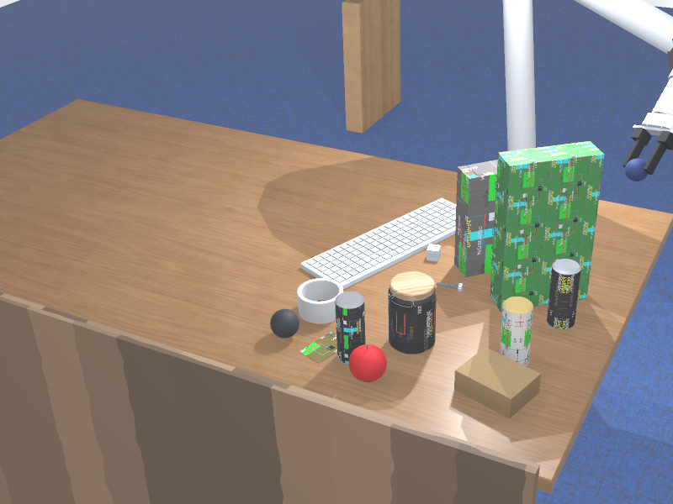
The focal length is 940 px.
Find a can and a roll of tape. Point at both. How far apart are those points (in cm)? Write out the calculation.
Can: at (349, 323), depth: about 169.5 cm
Roll of tape: at (317, 293), depth: about 192.7 cm
Gap across the image: about 7.6 cm
Depth gap = 192.7 - 169.5 = 23.2 cm
Distance = sqrt(gap across the image^2 + depth gap^2) = sqrt(7.6^2 + 23.2^2) = 24.4 cm
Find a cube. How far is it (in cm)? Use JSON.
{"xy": [433, 252], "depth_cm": 203.6}
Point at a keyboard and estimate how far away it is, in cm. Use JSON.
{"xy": [385, 244], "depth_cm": 208.2}
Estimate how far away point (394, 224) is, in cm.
215.7
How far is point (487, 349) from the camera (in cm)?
170.0
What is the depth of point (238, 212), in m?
2.268
